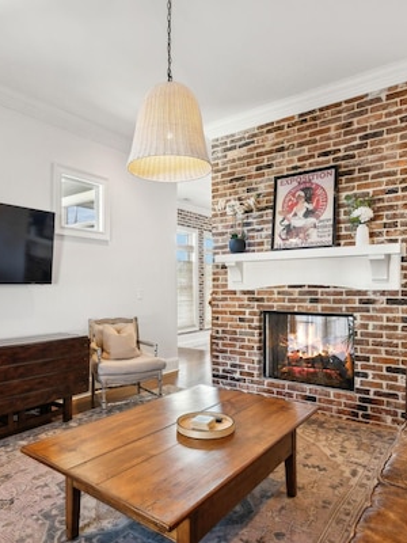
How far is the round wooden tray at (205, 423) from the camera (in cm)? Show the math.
Endpoints: (176, 425), (234, 425)
True span: about 28.2 cm
Apparent span = 234 - 176 = 58 px
Focal length: about 400 px
Distance from the camera = focal length * true span / apparent span = 400 * 28.2 / 58 = 194.5 cm
